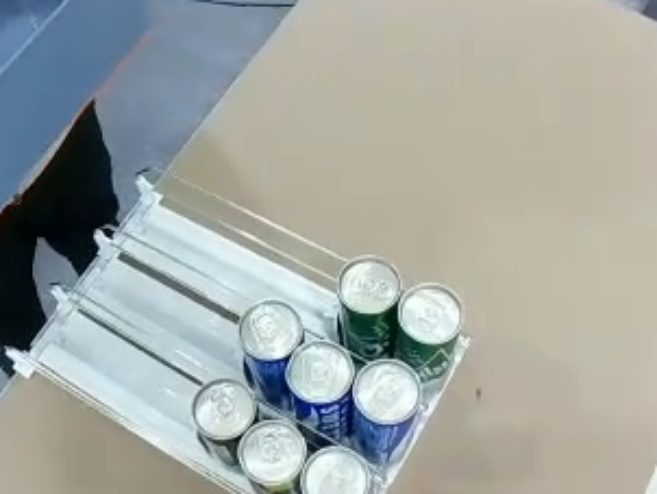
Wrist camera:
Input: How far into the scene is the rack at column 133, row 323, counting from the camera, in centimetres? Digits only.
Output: 75.8
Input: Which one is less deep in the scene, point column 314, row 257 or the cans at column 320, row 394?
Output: cans at column 320, row 394
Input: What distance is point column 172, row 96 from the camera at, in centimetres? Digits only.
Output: 209.1
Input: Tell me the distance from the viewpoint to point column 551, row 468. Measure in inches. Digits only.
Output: 27.0
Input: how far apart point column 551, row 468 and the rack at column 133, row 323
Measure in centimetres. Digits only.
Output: 42.7
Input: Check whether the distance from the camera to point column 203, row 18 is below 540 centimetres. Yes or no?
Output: yes
